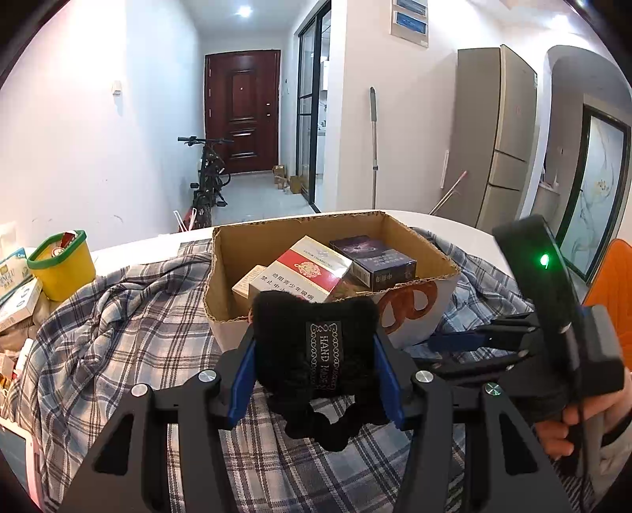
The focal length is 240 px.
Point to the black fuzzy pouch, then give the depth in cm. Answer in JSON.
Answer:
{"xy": [314, 351], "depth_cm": 9.8}

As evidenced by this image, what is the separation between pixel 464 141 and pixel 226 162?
3469mm

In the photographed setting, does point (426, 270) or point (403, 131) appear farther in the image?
point (403, 131)

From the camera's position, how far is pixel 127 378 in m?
0.17

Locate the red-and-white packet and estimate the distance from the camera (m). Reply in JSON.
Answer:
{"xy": [304, 272], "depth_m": 0.203}

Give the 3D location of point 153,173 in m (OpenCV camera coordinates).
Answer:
(-1.118, -0.641, 1.312)

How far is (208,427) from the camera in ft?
0.17

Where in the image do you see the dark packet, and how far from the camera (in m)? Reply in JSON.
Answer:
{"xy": [375, 261], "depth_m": 0.221}

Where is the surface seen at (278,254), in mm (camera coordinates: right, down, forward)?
(-42, -14, 273)

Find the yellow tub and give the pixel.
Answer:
(63, 264)

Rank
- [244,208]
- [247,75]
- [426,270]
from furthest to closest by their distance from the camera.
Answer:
[247,75]
[244,208]
[426,270]

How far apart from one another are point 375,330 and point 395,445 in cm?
13.1

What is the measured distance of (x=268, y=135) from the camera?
3528 mm

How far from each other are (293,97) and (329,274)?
10.720 feet

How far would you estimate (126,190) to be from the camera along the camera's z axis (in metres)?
0.95

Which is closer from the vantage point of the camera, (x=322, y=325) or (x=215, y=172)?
(x=322, y=325)

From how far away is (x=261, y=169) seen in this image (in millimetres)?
3819

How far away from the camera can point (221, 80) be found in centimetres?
277.2

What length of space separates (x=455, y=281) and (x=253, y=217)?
2326mm

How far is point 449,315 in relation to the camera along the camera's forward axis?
24.6cm

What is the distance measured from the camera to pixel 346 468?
13.7 cm
